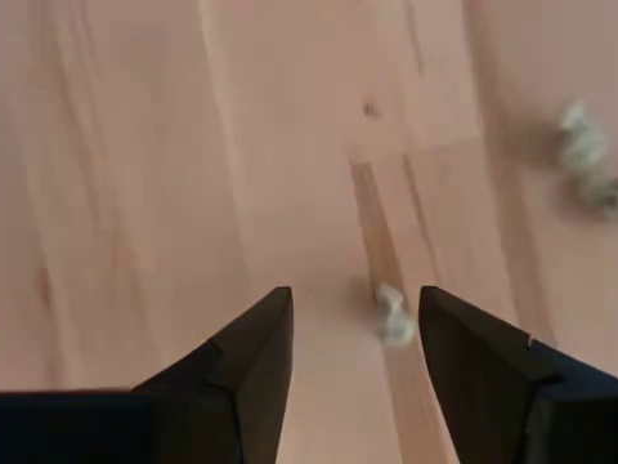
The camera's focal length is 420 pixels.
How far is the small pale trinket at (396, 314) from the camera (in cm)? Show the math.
Real size ~ 2.0 cm
Edges: (394, 288), (399, 346)
Size in the image = sqrt((399 - 394)**2 + (346 - 288)**2) = 58 px
Distance from the camera = focal length * real size / size in the image = 420 * 2.0 / 58 = 14.5 cm
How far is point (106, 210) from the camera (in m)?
0.16
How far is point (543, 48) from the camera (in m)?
0.12
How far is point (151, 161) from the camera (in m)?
0.16
